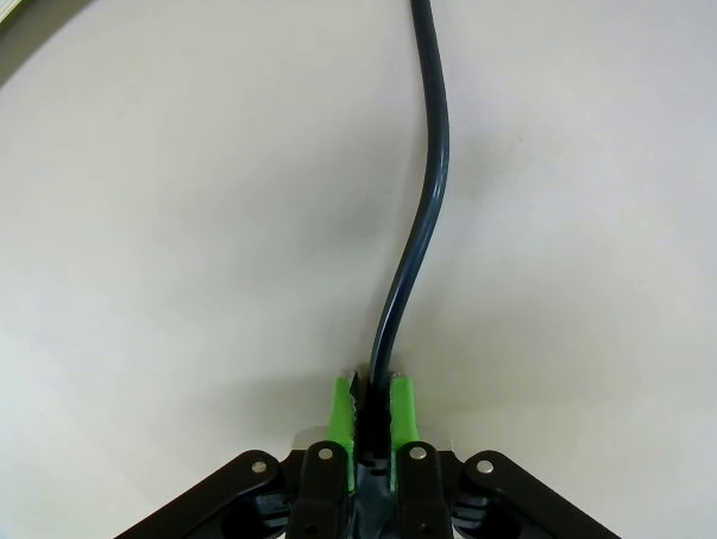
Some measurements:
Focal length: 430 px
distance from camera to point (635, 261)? About 5.3 in.
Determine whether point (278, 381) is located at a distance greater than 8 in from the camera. No
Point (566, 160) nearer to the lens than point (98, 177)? Yes
